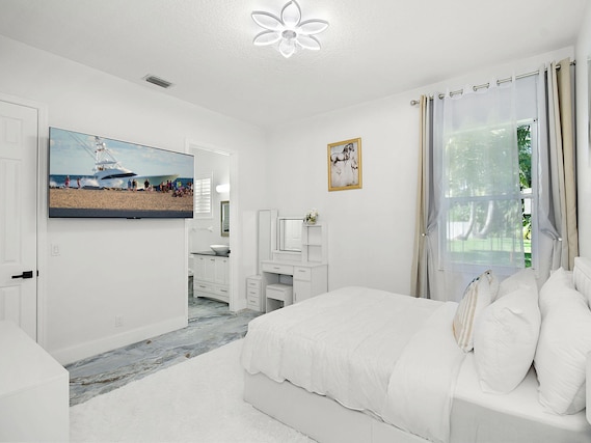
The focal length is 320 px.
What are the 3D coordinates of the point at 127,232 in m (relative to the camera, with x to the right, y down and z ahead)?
(-1.81, 0.12, 3.53)

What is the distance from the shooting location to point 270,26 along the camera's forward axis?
2.38 m

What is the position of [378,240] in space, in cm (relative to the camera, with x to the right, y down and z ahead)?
(104, 23, 392)

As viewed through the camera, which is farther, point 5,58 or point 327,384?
point 5,58

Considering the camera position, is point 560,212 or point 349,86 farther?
point 349,86

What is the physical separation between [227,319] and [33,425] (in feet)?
9.35

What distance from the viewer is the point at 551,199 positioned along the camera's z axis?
8.81ft

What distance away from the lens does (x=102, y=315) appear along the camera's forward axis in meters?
3.32

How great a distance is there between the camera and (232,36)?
8.66 ft

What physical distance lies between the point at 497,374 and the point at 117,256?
137 inches

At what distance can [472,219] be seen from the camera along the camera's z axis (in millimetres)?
3099

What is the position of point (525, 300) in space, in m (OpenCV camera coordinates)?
(1.11, 0.38, 1.49)

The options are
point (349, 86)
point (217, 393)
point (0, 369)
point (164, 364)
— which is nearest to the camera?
point (0, 369)

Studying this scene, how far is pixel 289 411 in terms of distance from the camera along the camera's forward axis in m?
2.02

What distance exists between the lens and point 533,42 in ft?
8.67

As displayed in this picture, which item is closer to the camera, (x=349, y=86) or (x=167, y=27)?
(x=167, y=27)

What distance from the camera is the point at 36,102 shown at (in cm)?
290

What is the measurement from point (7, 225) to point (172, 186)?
1474mm

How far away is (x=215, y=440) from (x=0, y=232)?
2.40 metres

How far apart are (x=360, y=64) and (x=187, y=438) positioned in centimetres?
332

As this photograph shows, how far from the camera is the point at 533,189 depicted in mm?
2812

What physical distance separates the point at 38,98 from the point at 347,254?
358 centimetres

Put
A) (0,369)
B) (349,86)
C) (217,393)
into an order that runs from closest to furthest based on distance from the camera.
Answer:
(0,369) < (217,393) < (349,86)
